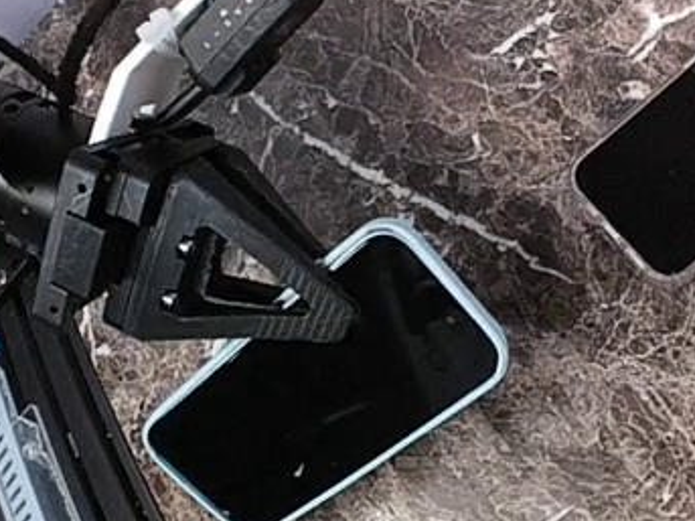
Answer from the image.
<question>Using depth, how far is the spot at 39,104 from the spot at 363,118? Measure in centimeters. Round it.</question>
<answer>18 cm.</answer>
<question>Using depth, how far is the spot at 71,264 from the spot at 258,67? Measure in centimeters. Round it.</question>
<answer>9 cm.</answer>
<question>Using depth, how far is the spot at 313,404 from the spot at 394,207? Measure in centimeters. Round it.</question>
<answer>11 cm.</answer>
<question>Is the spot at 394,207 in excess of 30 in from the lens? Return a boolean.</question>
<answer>False</answer>
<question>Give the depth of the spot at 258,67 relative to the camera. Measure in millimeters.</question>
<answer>240 mm.</answer>
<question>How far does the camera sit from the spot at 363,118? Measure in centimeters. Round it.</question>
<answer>37 cm.</answer>
